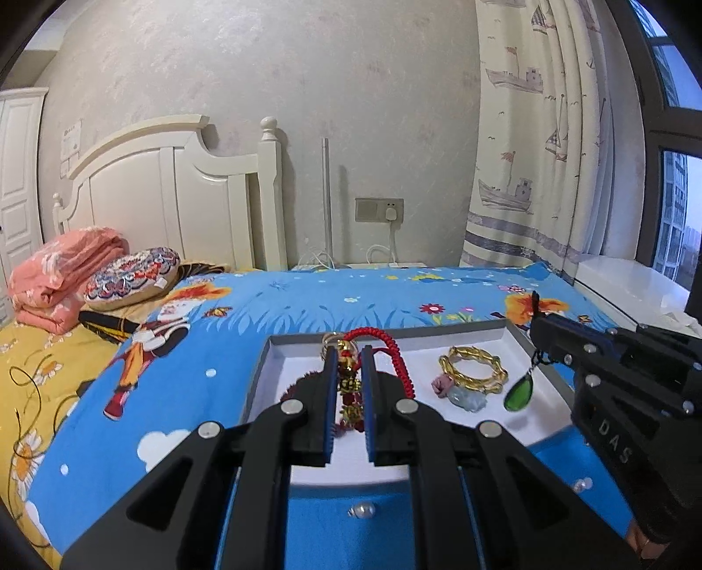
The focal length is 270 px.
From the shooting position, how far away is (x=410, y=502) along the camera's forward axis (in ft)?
0.465

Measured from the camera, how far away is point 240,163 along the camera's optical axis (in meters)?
0.822

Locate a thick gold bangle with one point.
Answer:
[474,371]

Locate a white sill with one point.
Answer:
(628,281)

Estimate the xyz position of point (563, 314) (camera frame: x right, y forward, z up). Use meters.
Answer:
(0.367, 0.358, -0.044)

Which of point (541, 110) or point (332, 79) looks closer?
point (541, 110)

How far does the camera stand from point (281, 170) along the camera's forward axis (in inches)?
34.25

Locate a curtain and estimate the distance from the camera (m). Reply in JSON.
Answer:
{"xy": [527, 176], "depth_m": 0.581}

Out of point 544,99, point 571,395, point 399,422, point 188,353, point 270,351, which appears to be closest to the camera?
point 399,422

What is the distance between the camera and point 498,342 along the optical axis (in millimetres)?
300

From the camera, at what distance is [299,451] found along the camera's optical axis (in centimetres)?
6.6

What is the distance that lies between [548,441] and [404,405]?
182 millimetres

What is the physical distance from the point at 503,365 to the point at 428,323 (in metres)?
0.124

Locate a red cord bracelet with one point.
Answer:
(391, 351)

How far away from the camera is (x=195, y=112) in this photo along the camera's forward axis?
772 mm

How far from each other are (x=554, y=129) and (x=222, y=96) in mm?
1094

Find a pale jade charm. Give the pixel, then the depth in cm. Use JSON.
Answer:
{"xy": [465, 397], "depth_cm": 21.5}

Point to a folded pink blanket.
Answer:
[66, 272]

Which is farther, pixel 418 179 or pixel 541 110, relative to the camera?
pixel 418 179

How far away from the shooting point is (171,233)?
0.930 m

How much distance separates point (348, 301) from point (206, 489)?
1.240 ft

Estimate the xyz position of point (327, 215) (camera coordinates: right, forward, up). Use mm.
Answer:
(-75, 883, 247)

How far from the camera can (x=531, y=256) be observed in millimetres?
629
